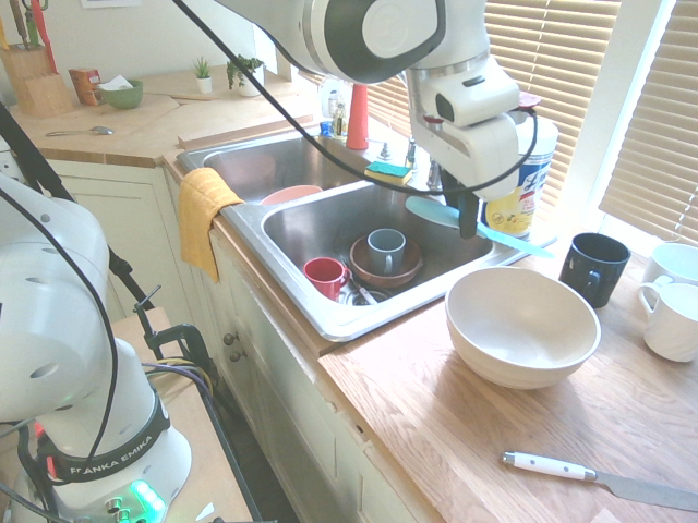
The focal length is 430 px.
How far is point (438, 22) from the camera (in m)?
0.353
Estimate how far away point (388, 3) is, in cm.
32.9
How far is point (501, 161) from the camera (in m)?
0.398
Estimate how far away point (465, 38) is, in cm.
38.8
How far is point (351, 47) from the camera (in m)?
0.341
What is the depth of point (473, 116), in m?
0.380
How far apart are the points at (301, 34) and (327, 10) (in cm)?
5.9
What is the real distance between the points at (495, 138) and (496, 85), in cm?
4.8
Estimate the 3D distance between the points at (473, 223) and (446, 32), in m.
0.232
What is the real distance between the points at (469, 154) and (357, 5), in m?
0.175
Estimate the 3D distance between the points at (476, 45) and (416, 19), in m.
0.081
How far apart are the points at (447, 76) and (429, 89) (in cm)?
2.0
